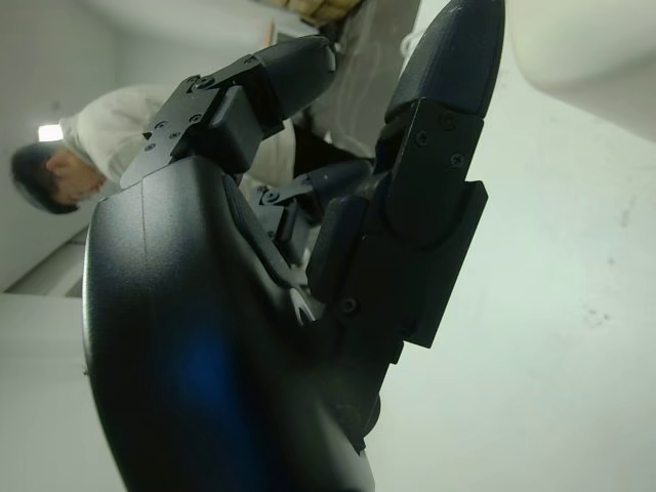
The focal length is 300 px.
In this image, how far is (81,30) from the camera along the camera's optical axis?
2.712 m

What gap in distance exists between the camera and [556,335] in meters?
0.230

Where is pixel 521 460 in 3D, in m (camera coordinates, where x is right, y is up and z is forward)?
(0.161, -0.178, 0.239)

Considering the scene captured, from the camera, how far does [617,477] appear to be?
18.0 cm

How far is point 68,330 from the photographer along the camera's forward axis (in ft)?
10.047

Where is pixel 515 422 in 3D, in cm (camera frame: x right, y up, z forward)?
(16.2, -15.3, 24.9)

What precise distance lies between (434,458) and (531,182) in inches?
11.61

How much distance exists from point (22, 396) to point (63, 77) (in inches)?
107.95

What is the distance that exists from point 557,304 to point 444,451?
0.633 ft

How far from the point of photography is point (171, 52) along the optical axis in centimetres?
293.6

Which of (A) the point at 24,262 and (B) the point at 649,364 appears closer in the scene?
(B) the point at 649,364

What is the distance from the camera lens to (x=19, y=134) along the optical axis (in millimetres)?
2580

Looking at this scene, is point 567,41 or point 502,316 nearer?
point 567,41

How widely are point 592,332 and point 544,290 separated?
4.3 cm

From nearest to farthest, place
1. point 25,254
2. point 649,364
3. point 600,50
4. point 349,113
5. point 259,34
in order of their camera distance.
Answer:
point 600,50 < point 649,364 < point 349,113 < point 259,34 < point 25,254

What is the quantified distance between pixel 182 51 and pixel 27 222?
243.6 centimetres

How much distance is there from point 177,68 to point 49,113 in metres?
1.228

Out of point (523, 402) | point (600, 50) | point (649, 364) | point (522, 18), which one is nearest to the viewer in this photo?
point (600, 50)

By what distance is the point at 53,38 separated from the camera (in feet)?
8.286

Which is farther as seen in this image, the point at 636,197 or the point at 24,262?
the point at 24,262

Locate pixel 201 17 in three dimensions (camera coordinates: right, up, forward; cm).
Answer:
(-99.6, 185.9, 256.0)

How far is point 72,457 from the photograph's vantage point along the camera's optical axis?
1.994 m

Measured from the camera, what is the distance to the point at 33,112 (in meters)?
2.610
